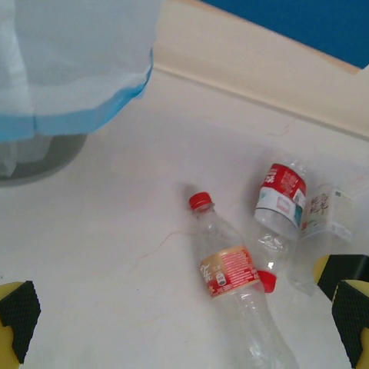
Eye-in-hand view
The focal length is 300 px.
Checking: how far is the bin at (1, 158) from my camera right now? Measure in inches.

11.8

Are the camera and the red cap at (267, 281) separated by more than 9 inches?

Yes

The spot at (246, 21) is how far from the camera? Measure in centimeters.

48.4

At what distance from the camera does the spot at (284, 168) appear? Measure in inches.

18.4

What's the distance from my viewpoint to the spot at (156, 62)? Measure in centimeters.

54.9

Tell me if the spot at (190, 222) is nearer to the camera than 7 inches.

No

